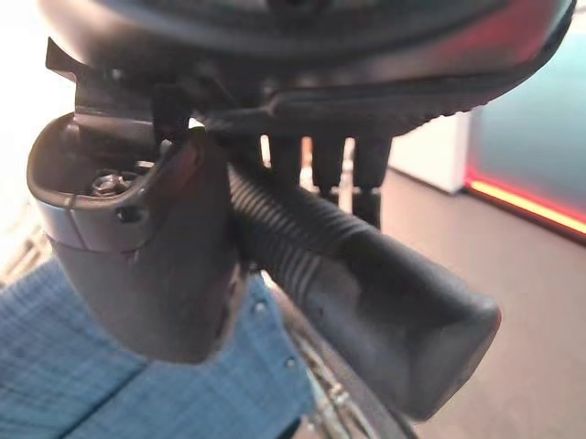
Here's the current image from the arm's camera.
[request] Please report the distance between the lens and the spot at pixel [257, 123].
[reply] 76 millimeters, roughly.
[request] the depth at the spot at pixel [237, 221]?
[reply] That's 91 millimeters.
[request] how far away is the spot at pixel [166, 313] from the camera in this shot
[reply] It's about 77 millimeters away.
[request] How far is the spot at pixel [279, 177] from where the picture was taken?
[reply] I'd estimate 99 millimeters.
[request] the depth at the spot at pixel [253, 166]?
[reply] The spot at pixel [253, 166] sits about 100 millimeters away.
